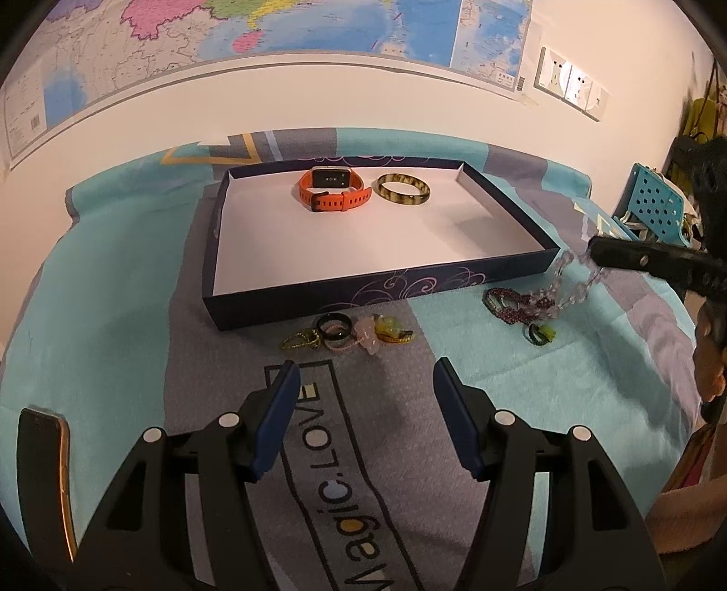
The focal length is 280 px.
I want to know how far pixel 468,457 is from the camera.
It's about 6.9 cm away.
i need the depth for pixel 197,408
12.4 cm, roughly.
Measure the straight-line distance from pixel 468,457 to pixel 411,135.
roughly 40.1 cm
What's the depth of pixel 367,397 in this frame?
14.6 cm.
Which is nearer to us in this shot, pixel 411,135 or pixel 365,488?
Closer: pixel 365,488
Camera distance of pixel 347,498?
I'd estimate 10.5 cm.
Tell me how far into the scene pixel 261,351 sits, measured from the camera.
Maybe 15.5 cm.
